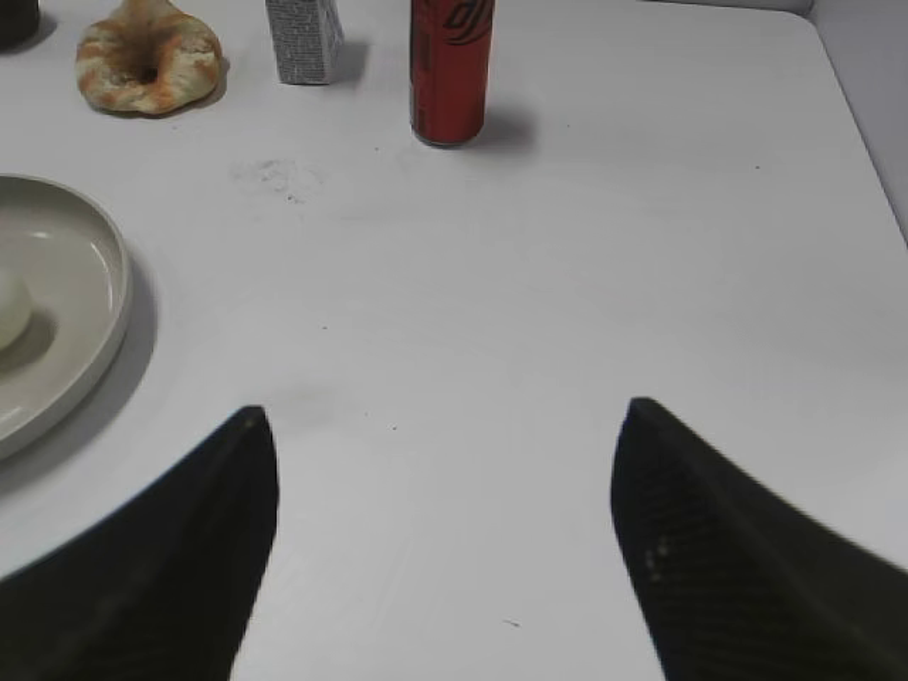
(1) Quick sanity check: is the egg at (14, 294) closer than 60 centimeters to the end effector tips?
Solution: Yes.
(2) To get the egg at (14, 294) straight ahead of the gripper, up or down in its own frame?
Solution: Down.
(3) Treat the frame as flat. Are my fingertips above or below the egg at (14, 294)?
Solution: Below.
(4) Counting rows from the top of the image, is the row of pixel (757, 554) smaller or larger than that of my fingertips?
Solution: Larger.
